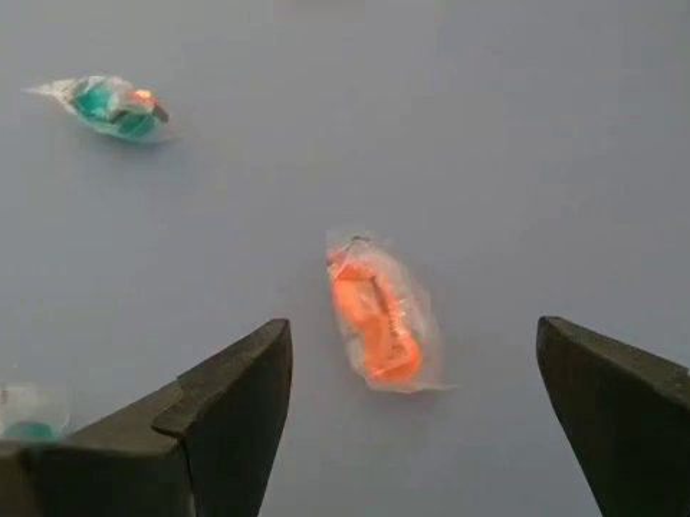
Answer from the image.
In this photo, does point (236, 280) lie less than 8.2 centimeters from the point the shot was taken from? no
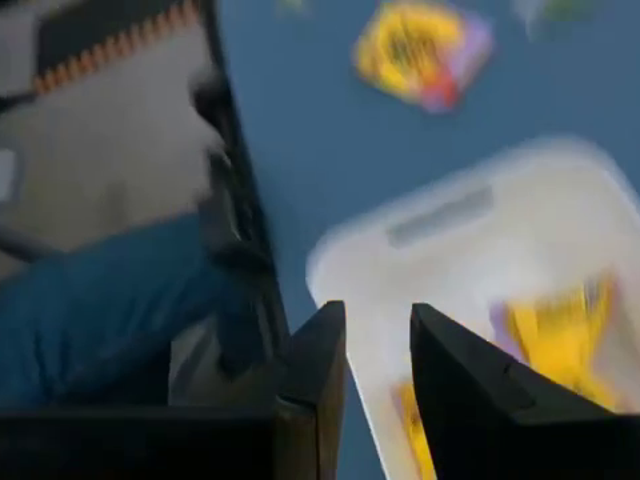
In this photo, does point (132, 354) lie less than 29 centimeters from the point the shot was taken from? no
